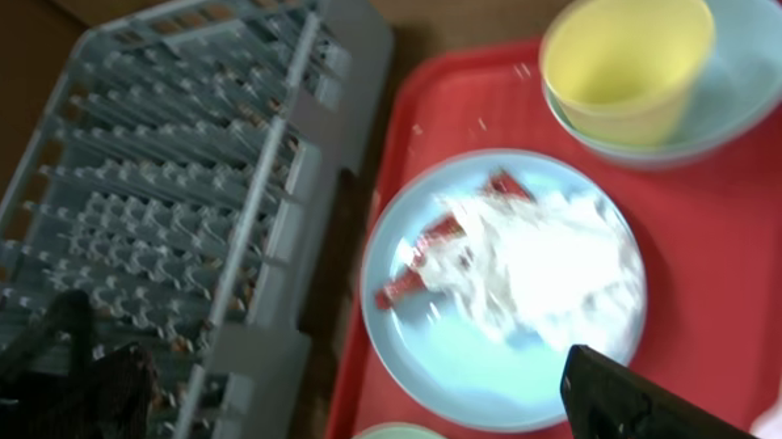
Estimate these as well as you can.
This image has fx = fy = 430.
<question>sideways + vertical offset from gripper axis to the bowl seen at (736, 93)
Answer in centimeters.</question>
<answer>You'd move 22.3 centimeters right and 3.0 centimeters up.</answer>
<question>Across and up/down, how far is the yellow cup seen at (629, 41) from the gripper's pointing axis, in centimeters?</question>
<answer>Shift 15.3 centimeters right and 5.8 centimeters up.</answer>
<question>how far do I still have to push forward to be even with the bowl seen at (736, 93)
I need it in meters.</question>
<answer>I'd say 0.186 meters.</answer>
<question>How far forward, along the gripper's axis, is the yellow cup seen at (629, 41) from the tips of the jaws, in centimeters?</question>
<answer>Looks like 18.7 centimeters.</answer>
